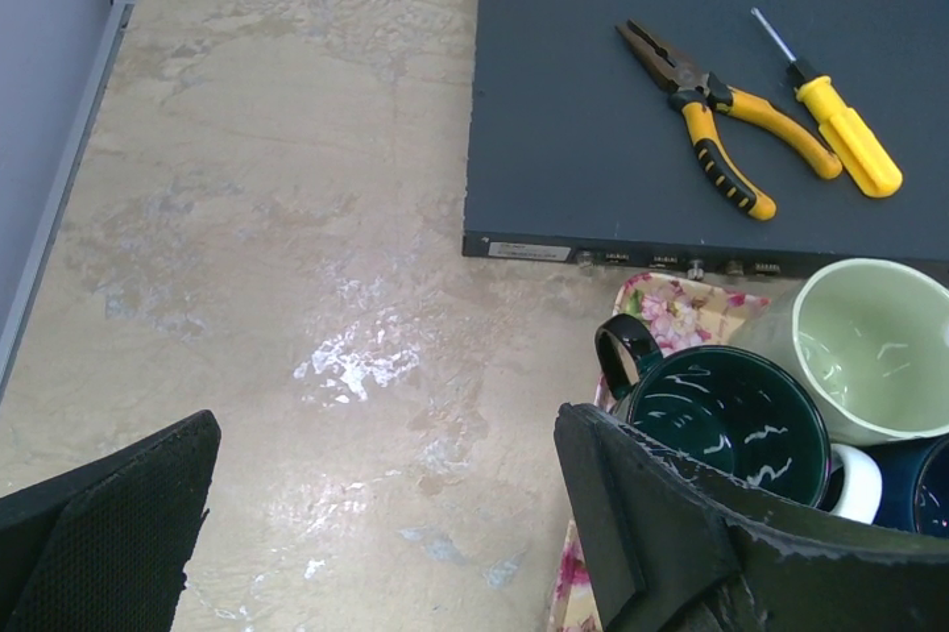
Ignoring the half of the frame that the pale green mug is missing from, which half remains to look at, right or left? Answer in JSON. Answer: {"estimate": "right"}
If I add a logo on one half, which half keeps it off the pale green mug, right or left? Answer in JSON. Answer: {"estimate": "left"}
